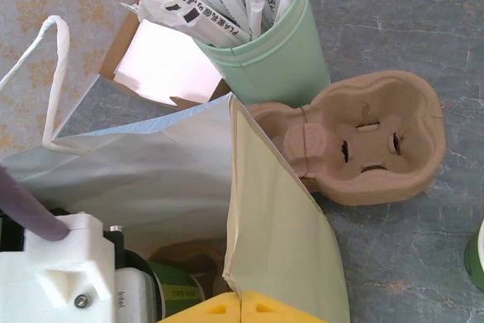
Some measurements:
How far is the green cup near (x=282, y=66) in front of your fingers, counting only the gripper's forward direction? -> 23 cm
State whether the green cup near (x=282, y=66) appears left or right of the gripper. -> right
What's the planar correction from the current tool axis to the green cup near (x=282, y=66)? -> right by 3 cm, up by 4 cm
